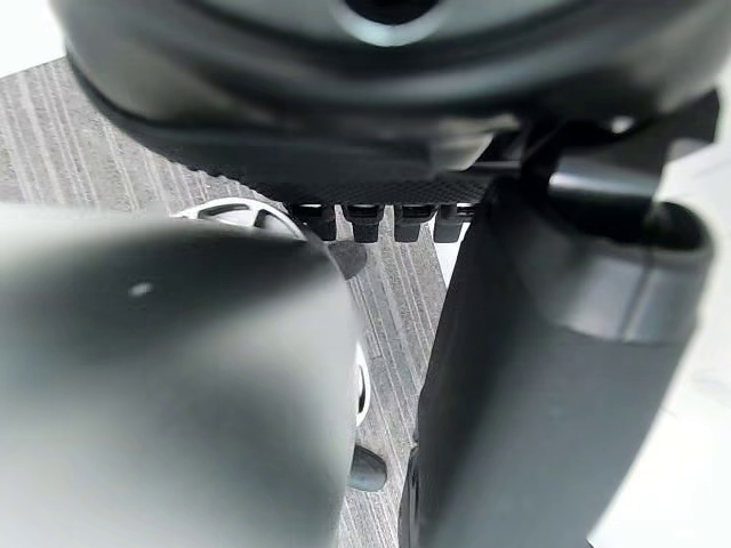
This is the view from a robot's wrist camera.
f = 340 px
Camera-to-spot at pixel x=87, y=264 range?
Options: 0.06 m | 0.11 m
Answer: 0.06 m
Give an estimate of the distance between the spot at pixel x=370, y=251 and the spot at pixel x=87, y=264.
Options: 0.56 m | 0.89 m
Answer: 0.56 m
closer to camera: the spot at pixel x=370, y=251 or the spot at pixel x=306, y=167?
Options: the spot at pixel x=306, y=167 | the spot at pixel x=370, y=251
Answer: the spot at pixel x=306, y=167
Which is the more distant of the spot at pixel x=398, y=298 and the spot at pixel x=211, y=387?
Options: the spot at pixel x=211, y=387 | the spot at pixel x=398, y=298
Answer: the spot at pixel x=398, y=298
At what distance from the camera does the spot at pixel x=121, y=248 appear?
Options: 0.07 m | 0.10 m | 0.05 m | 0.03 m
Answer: 0.07 m
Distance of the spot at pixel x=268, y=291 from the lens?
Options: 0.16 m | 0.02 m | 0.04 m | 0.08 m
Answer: 0.08 m
